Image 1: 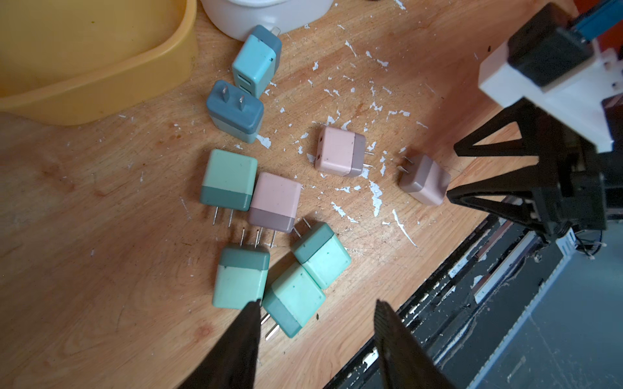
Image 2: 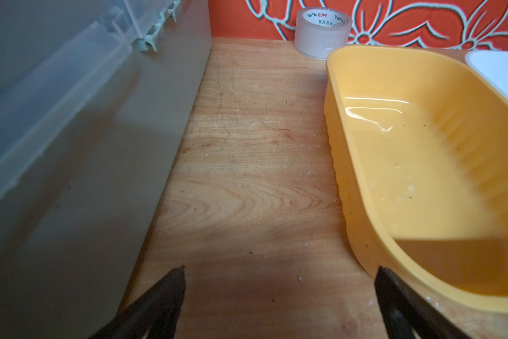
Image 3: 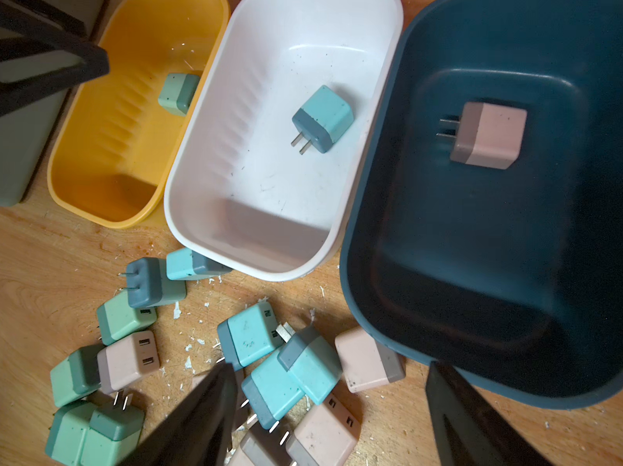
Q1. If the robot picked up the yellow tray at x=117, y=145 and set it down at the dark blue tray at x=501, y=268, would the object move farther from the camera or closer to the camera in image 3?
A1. closer

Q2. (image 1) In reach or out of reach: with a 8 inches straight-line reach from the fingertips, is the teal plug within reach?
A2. Yep

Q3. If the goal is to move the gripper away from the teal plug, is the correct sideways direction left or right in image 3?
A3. right

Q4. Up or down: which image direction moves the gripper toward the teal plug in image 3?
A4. up

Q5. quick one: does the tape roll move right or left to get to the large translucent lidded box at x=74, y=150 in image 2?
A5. left

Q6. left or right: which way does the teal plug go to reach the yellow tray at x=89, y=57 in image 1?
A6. left

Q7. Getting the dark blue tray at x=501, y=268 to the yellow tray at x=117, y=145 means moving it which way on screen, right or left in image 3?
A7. left

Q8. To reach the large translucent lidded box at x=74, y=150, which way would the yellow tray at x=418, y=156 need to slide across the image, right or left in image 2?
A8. left

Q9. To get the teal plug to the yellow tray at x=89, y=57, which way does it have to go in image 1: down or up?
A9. up

